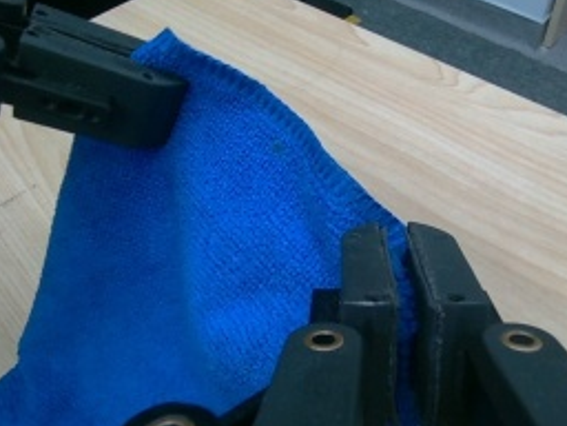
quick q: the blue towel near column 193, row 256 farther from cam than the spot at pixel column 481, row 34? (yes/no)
no

